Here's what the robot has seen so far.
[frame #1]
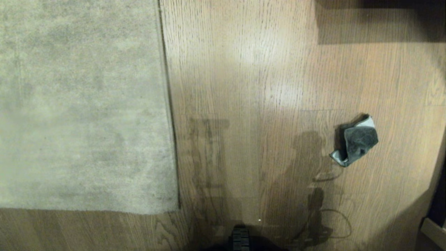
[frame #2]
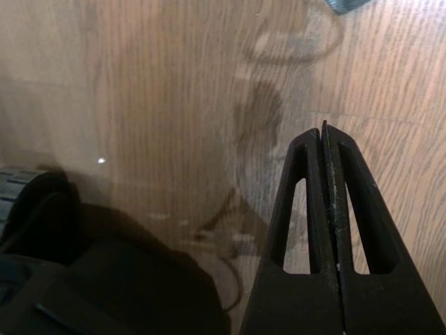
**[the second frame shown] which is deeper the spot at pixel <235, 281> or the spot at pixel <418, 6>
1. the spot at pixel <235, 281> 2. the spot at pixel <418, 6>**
1

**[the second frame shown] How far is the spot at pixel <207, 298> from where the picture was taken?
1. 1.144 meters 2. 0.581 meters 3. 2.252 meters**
2

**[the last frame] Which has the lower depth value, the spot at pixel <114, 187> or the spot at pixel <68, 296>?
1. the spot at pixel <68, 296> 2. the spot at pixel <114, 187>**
1

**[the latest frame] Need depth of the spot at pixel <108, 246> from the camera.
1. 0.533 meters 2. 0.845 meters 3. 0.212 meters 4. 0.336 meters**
1

